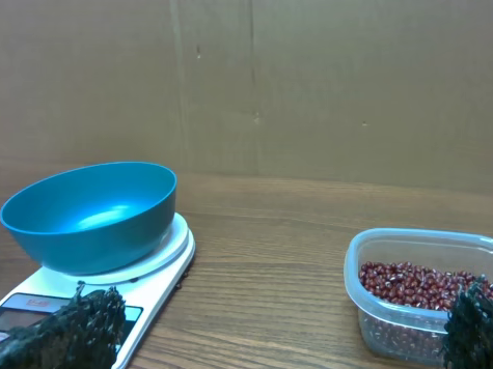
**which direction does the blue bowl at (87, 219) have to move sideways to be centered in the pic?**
right

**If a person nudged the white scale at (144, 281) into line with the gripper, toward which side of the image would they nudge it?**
right

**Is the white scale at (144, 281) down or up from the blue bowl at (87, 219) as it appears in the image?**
down

